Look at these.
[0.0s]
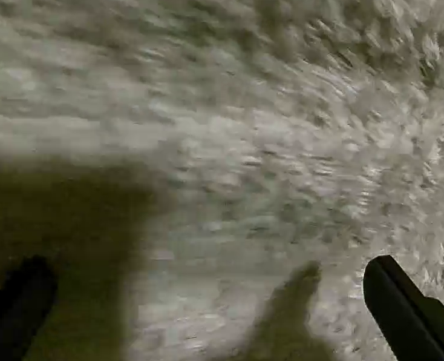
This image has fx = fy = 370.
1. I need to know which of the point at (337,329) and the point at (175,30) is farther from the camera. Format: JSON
{"answer": "point at (337,329)"}
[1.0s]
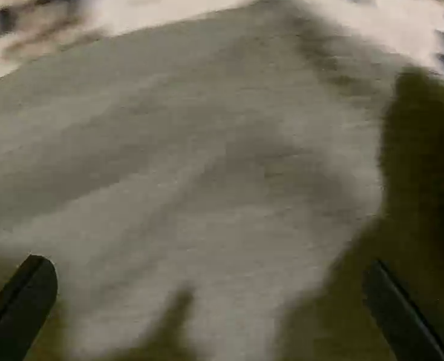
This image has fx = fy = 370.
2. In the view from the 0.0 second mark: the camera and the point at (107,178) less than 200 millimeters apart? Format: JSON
{"answer": true}
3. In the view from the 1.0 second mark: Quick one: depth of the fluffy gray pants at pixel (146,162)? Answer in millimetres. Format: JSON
{"answer_mm": 188}
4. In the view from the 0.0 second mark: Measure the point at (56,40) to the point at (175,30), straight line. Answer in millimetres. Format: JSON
{"answer_mm": 32}
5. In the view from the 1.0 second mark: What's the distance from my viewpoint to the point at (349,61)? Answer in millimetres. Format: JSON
{"answer_mm": 209}
